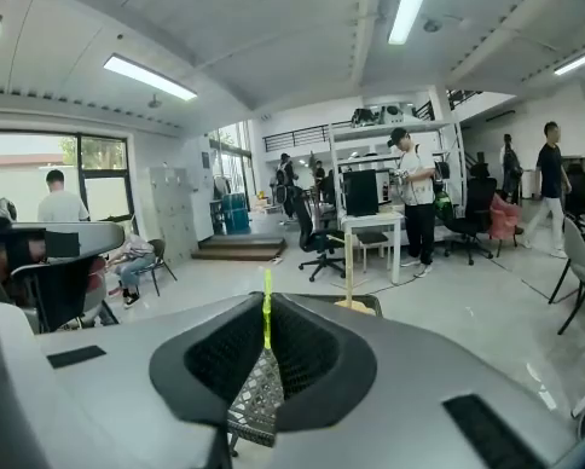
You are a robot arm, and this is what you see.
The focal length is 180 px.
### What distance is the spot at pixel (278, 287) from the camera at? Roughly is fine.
2.15 m.

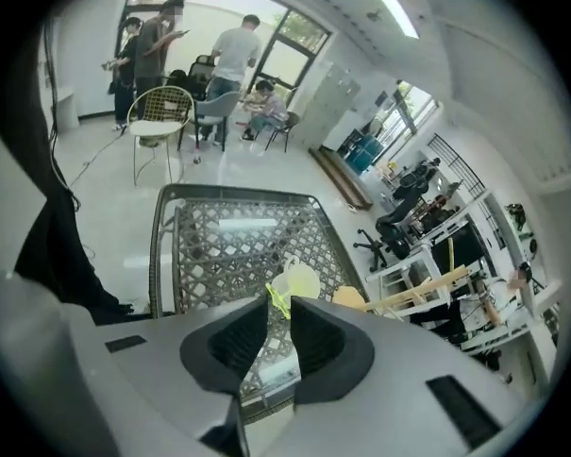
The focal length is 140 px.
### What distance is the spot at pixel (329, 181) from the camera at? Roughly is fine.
2.50 m.

